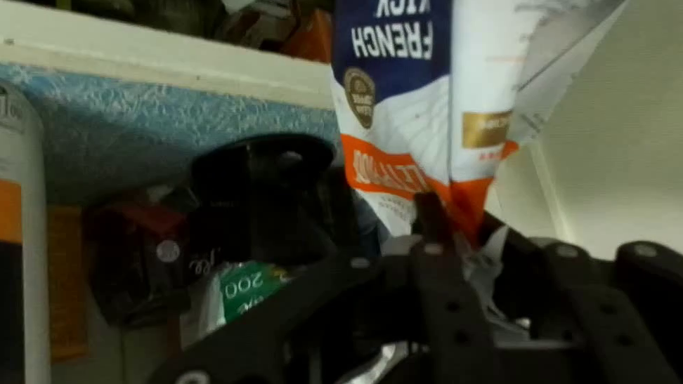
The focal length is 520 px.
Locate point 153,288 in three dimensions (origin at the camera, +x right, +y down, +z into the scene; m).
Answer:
(-0.131, 0.068, 0.366)

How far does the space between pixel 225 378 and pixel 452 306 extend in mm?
43

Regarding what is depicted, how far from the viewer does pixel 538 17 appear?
0.397 ft

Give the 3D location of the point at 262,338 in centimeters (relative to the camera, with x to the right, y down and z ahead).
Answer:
(-1.5, 2.7, 9.6)

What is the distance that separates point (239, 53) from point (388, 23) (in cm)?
17.0

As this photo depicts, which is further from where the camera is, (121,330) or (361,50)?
(121,330)

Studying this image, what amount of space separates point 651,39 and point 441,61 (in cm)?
39.9

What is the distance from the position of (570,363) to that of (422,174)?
7.8 cm

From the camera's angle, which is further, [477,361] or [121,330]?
[121,330]

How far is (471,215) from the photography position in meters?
0.145

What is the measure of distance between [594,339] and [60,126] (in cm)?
30.0

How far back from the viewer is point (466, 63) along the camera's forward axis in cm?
12.8

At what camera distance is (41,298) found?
245mm

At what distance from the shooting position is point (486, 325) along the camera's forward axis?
0.093 m

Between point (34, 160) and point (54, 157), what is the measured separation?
70 millimetres

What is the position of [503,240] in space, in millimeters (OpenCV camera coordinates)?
(42, 12, 133)

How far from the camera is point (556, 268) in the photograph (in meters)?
0.117

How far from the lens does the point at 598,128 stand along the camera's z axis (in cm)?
48.5

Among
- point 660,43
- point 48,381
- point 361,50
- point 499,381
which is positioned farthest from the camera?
point 660,43

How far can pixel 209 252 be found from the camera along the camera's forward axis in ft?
1.168

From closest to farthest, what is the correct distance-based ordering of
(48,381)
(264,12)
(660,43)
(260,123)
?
(48,381) < (260,123) < (660,43) < (264,12)

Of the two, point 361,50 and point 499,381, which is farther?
point 361,50

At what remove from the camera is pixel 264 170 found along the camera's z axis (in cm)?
38.7
